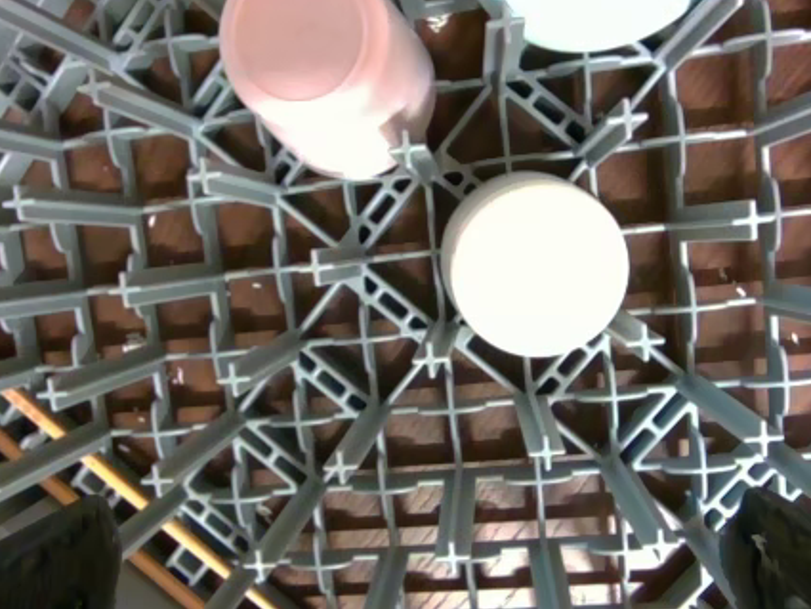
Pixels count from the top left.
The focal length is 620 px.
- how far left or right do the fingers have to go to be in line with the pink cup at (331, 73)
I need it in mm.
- left: 26mm
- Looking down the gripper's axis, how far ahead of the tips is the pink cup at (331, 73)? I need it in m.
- 0.136m
